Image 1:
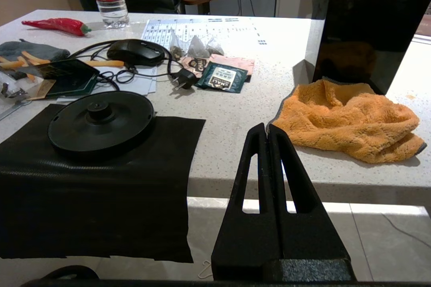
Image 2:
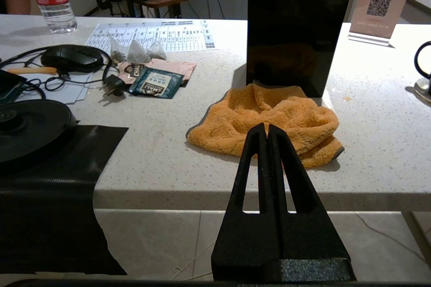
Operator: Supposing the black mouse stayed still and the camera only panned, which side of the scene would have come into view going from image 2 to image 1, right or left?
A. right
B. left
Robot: B. left
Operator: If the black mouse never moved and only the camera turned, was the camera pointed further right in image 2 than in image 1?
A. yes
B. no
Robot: A. yes
